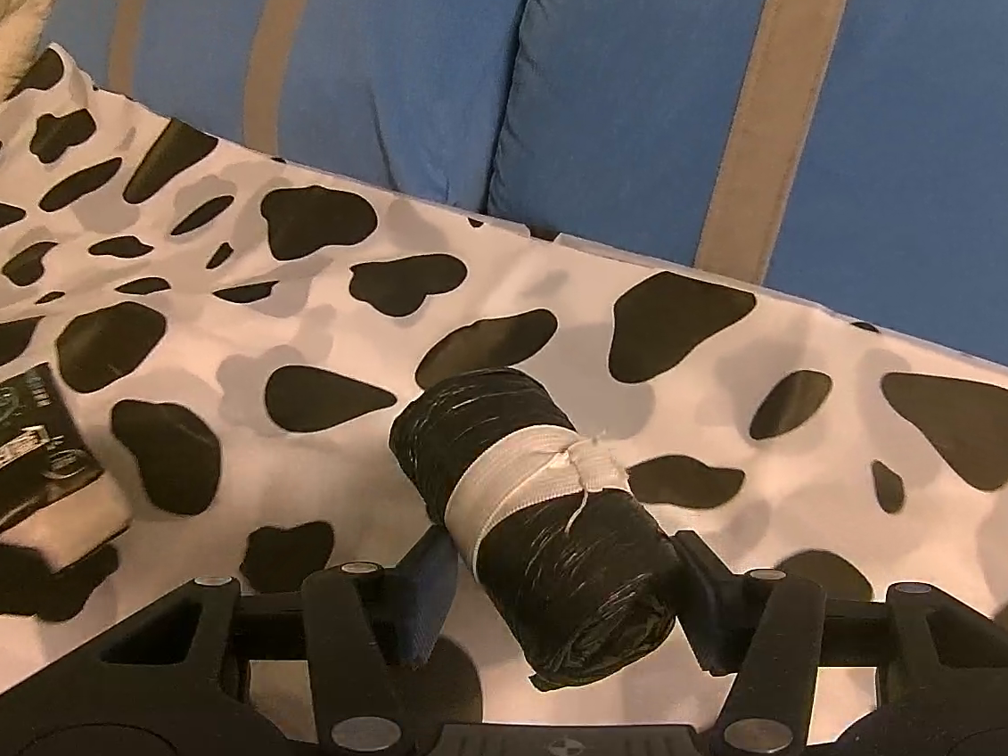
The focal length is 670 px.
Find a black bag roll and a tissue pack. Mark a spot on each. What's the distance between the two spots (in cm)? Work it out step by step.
Black bag roll: at (535, 518), depth ≈ 12.0 cm
Tissue pack: at (26, 464), depth ≈ 12.3 cm
Difference in the image plane ≈ 12.6 cm
Depth difference = 12.3 − 12.0 = 0.3 cm
Straight-line distance = √(difference in the image plane² + depth difference²) = √(12.6² + 0.3²) = 12.6 cm
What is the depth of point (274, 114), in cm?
47.2
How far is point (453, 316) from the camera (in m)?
0.39
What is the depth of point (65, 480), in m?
0.13
